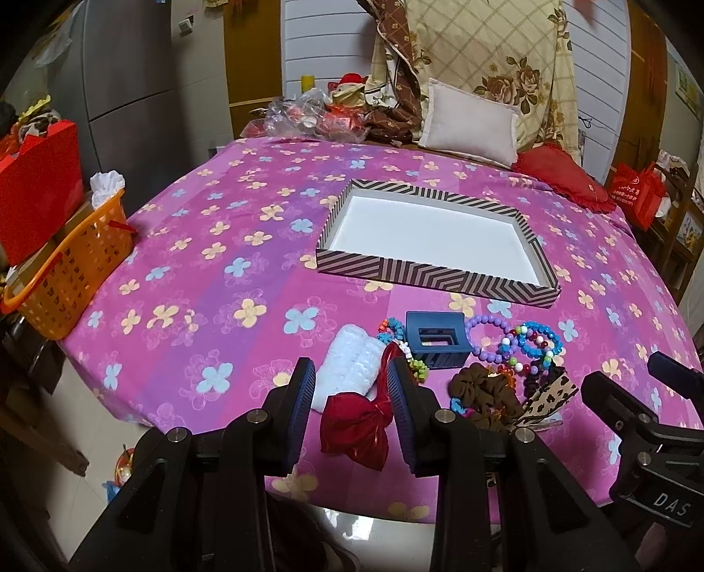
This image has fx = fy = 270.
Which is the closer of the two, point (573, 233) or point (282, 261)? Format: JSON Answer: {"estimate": "point (282, 261)"}
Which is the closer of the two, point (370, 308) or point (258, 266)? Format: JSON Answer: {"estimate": "point (370, 308)"}
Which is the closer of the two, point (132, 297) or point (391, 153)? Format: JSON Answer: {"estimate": "point (132, 297)"}
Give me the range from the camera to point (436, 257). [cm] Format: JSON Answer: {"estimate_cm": 37.2}
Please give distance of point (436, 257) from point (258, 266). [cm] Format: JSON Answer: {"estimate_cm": 25.1}
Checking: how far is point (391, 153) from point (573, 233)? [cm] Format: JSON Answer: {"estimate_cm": 55.1}
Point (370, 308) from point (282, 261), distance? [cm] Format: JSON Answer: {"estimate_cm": 14.3}
